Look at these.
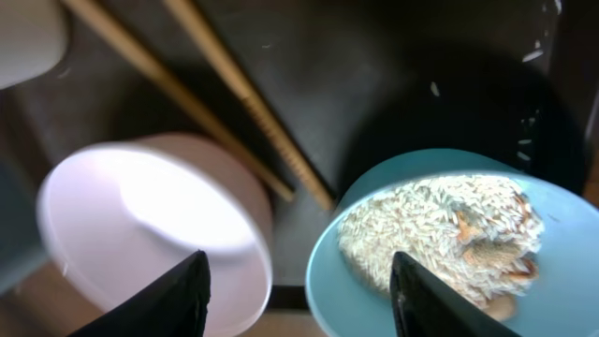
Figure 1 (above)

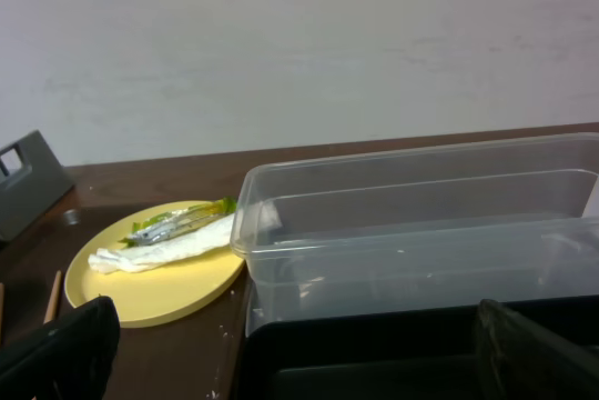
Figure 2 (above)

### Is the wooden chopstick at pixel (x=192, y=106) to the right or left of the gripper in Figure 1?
Left

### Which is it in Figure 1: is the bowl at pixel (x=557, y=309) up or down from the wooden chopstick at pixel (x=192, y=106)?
Down

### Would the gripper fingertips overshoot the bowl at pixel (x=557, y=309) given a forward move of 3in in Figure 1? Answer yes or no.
Yes

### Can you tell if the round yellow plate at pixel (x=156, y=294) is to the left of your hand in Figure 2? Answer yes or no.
Yes

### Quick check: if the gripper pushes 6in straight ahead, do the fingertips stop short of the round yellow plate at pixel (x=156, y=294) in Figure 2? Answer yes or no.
Yes

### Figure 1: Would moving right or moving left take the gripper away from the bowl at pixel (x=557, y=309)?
Left

